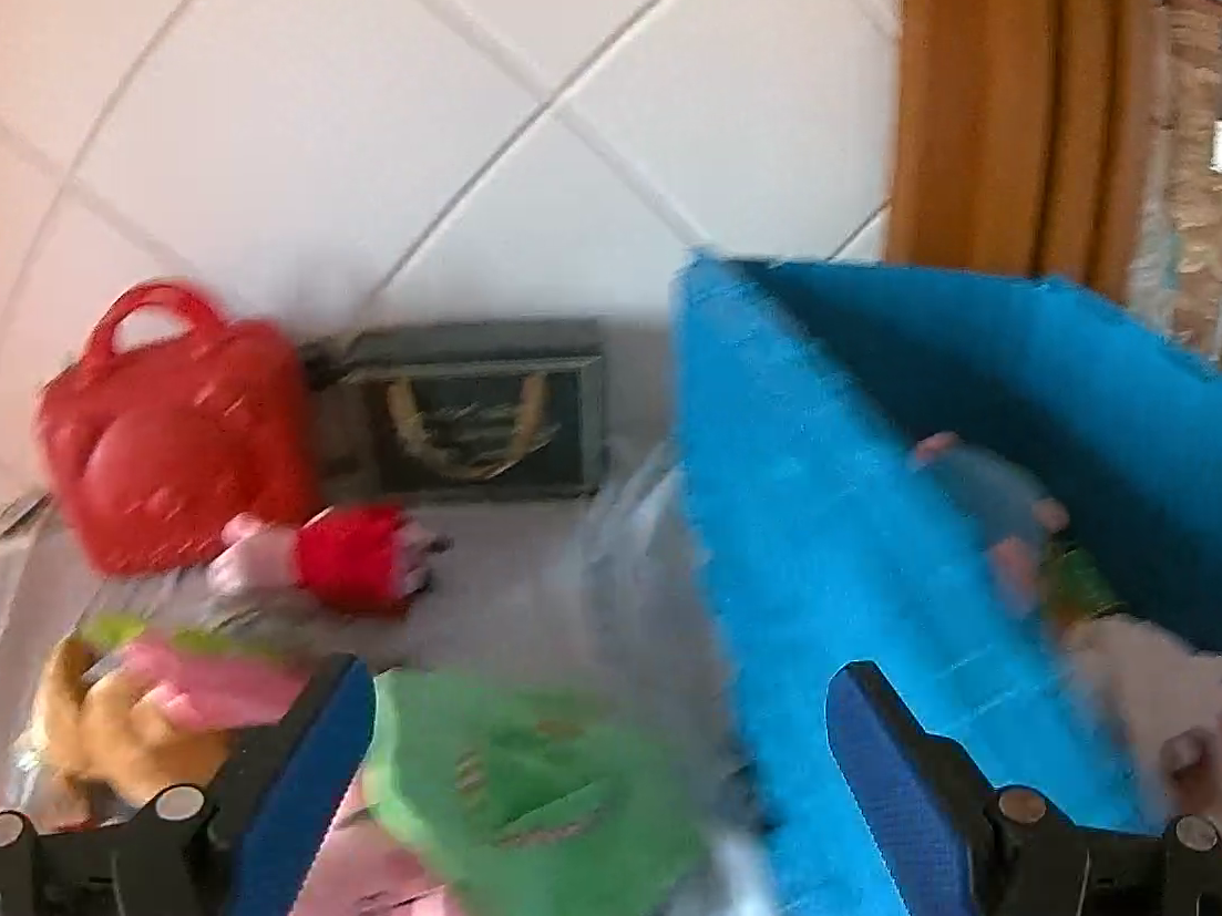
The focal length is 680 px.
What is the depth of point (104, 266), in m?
0.620
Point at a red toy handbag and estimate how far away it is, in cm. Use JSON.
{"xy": [182, 435], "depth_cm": 54.7}
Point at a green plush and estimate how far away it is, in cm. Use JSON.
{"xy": [556, 820], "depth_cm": 34.8}
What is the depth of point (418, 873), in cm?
26.9
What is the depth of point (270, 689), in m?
0.394
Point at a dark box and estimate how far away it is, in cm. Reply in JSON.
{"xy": [464, 410], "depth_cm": 68.6}
